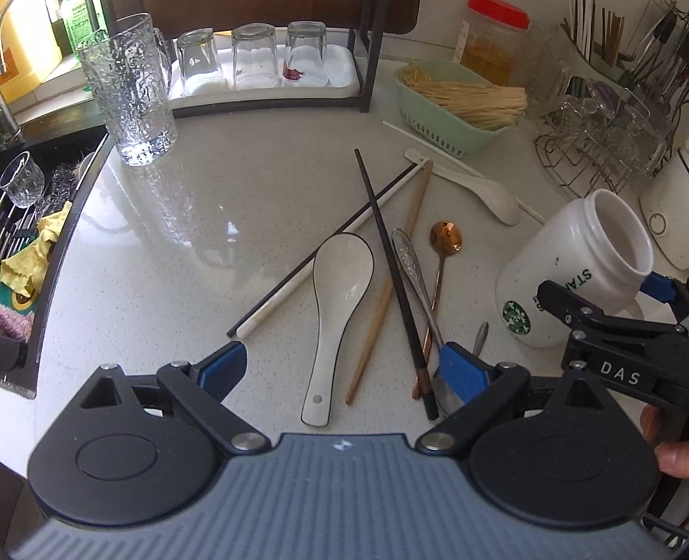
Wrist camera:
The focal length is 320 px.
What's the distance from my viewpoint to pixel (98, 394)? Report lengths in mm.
Seen from the camera, pixel (98, 394) lies at a depth of 69 mm.

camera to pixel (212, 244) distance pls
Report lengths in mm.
From the lens, pixel (212, 244) is about 252 mm away.

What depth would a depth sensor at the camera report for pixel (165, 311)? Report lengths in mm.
From the lens, pixel (165, 311) is about 221 mm away.

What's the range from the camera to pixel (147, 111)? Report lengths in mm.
Pixel (147, 111) has a depth from the camera of 248 mm.

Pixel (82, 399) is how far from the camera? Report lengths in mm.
In camera coordinates, pixel (82, 399) has a depth of 62 mm.

